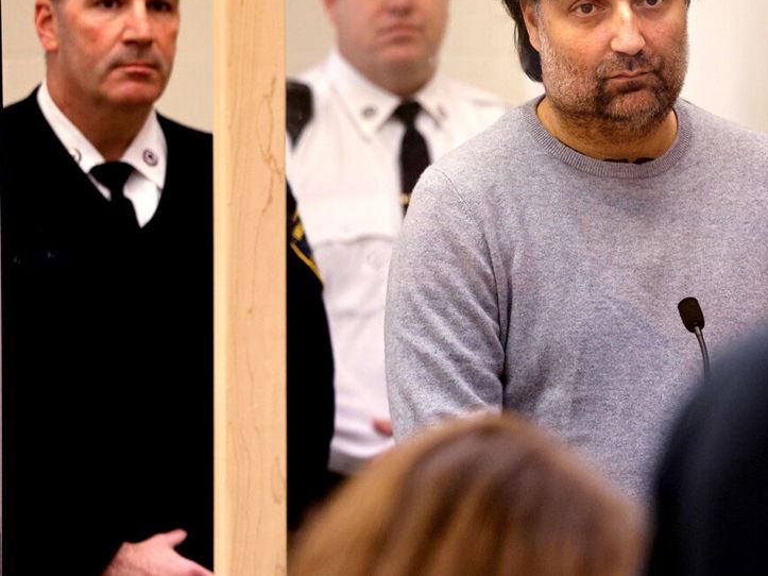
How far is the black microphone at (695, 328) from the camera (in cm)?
441.8
